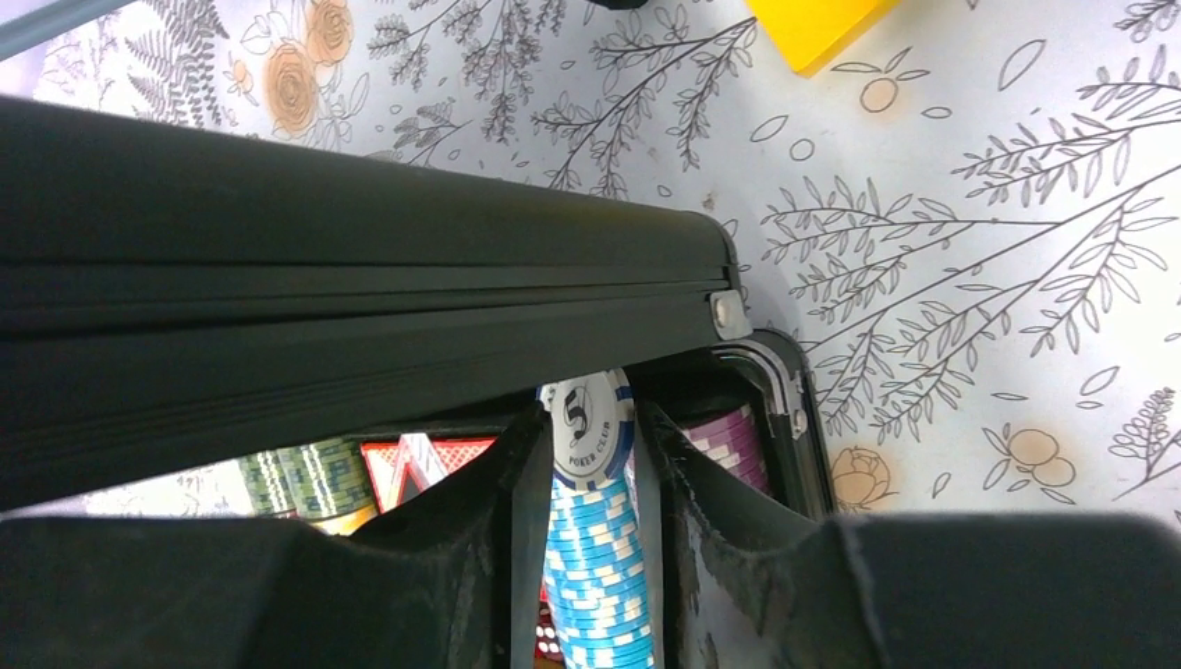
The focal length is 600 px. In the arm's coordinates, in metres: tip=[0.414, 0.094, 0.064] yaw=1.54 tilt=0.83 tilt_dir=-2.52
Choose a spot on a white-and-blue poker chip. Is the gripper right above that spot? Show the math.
White-and-blue poker chip: at (592, 404)
Spot straight below the gripper: (592, 415)
Error right in the picture ~ 0.003 m
Error up in the picture ~ 0.005 m
Picture right, in the arm's axes = (cos(yaw), sin(yaw)) = (cos(1.54), sin(1.54)) = (0.031, 1.000)
Picture up, in the arm's axes = (-sin(yaw), cos(yaw)) = (-1.000, 0.031)
Move = error right * picture right + error up * picture up = 0.003 * (0.031, 1.000) + 0.005 * (-1.000, 0.031) = (-0.005, 0.003) m
New position = tip + move = (0.414, 0.094) + (-0.005, 0.003) = (0.409, 0.097) m
Distance to move = sqrt((-0.005)**2 + 0.003**2) = 0.006 m
Lined up (within 0.02 m)? 0.006 < 0.02, so yes
